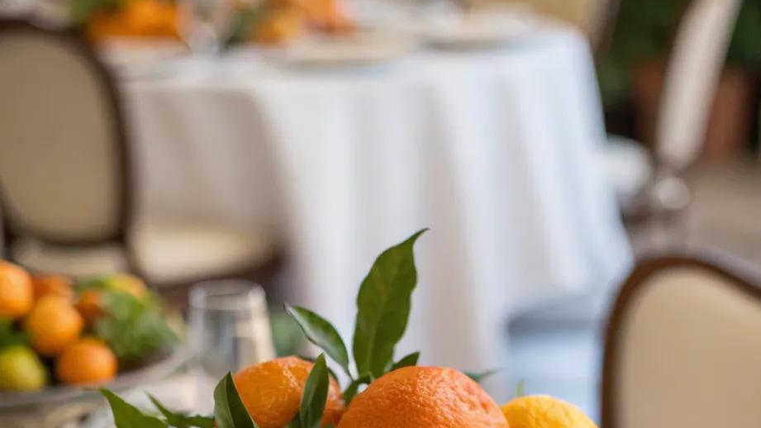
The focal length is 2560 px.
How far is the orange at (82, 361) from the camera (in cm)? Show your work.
Edges: (54, 365), (118, 365)
True size ≈ 5.2 cm
Apparent size = 118 - 54 = 64 px
Depth = focal length × true size / apparent size = 2560 × 5.2 / 64 = 208.0 cm
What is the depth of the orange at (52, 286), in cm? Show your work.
Edges: (33, 286), (72, 285)
True size ≈ 3.4 cm
Apparent size = √((72 - 33)² + (286 - 285)²) = 39 px
Depth = focal length × true size / apparent size = 2560 × 3.4 / 39 = 223.2 cm
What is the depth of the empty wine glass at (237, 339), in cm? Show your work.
Edges: (194, 286), (211, 411)
True size ≈ 10.8 cm
Apparent size = √((211 - 194)² + (411 - 286)²) = 126 px
Depth = focal length × true size / apparent size = 2560 × 10.8 / 126 = 219.4 cm
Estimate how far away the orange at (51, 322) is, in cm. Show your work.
Edges: (30, 344), (76, 306)
True size ≈ 4.9 cm
Apparent size = √((76 - 30)² + (344 - 306)²) = 60 px
Depth = focal length × true size / apparent size = 2560 × 4.9 / 60 = 209.1 cm
